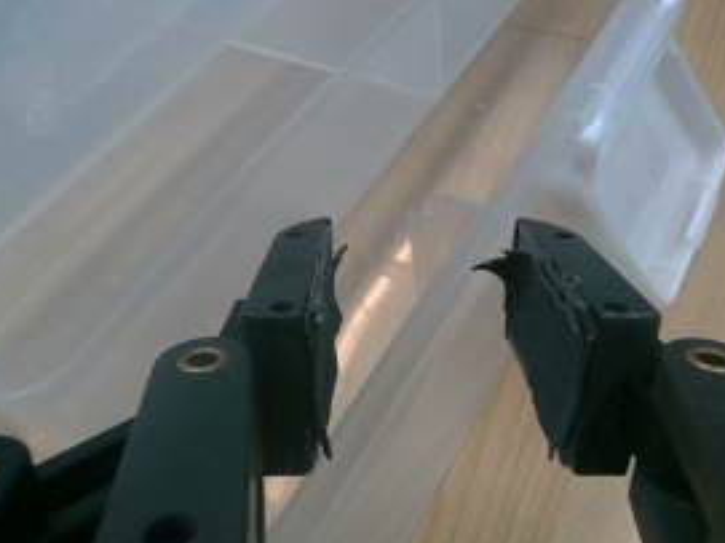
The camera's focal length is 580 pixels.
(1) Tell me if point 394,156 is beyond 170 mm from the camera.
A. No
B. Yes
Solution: B
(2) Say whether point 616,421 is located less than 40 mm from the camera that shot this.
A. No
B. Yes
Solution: A
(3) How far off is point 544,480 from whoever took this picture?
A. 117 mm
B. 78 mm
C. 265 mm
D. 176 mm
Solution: D
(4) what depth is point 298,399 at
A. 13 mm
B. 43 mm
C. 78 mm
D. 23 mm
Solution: C
